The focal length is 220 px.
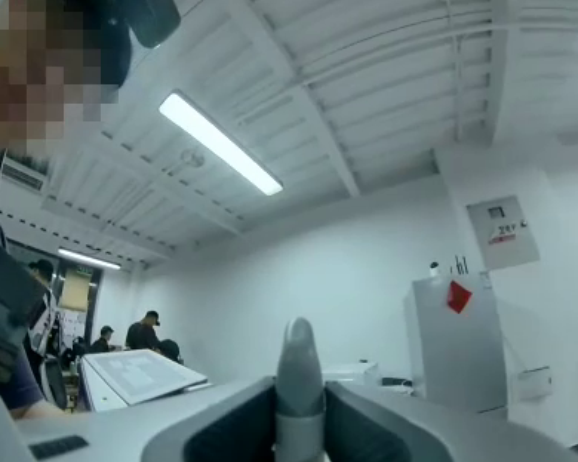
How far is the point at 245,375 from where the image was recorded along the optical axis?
7.578 ft

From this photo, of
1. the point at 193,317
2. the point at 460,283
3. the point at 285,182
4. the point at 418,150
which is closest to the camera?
the point at 460,283

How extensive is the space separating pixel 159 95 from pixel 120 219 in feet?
8.037

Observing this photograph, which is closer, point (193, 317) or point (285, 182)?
point (285, 182)

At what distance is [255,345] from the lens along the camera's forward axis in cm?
240.6

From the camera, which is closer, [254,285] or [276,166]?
[276,166]

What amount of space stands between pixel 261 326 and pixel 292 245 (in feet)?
3.445

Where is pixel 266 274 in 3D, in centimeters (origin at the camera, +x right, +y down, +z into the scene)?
(-29.0, 54.1, 274.5)

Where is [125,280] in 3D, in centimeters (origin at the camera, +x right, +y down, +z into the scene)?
(-400.1, 108.9, 471.6)

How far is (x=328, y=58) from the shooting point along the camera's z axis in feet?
4.631

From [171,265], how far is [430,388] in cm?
440.8

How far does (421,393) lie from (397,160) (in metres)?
2.203

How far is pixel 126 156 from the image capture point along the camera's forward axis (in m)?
2.002

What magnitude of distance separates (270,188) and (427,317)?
5.329ft

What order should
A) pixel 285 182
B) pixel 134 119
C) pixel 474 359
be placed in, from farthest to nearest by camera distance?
pixel 285 182
pixel 134 119
pixel 474 359

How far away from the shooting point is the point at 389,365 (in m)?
1.614

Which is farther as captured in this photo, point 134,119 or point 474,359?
point 134,119

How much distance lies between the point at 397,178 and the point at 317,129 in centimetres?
114.9

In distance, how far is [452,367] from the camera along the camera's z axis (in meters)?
0.953

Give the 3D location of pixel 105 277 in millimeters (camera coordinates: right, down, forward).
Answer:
(-3862, 855, 3934)

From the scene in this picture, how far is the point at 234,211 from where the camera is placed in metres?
3.135

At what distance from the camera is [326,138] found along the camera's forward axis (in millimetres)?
1836

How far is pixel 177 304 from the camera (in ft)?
11.524
